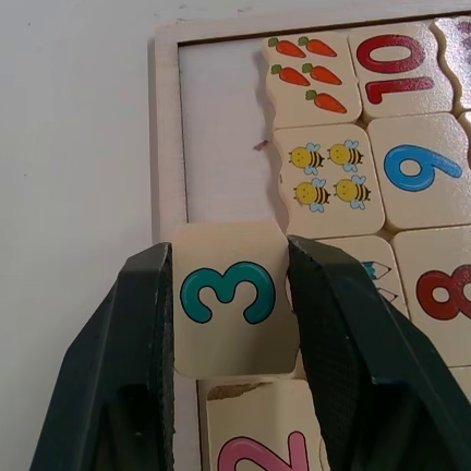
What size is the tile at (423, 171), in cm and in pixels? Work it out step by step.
Real size ≈ 2.6 cm
Edges: (378, 175), (469, 167)
Apparent size = √((469 − 378)² + (175 − 167)²) = 91 px
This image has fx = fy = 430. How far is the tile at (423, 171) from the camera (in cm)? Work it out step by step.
Depth = focal length × real size ÷ apparent size = 430 × 2.6 ÷ 91 = 12.3 cm
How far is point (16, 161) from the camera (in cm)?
14.2
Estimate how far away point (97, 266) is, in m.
0.13
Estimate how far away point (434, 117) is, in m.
0.13
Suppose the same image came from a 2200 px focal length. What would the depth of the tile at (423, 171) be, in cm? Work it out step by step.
Depth = focal length × real size ÷ apparent size = 2200 × 2.6 ÷ 91 = 62.9 cm
